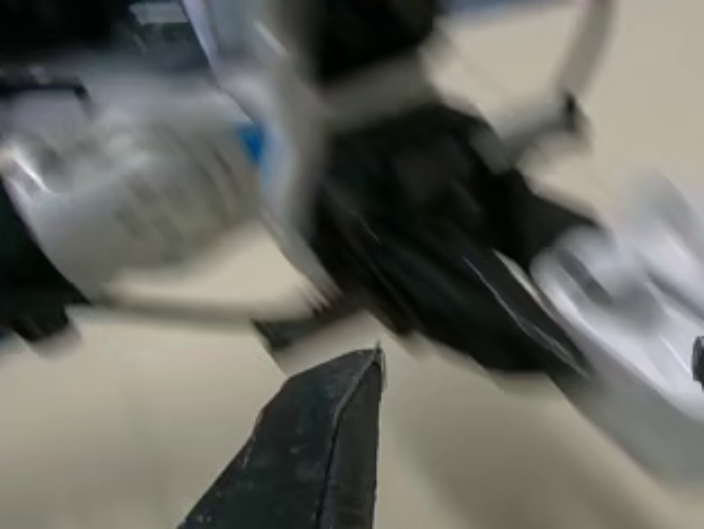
deeper object, the spot at column 299, row 193 vs the case at column 671, row 317	The spot at column 299, row 193
est. distance the spot at column 532, row 131 to the case at column 671, row 317	9.8 cm
estimated depth of the spot at column 532, row 131	24.5 cm
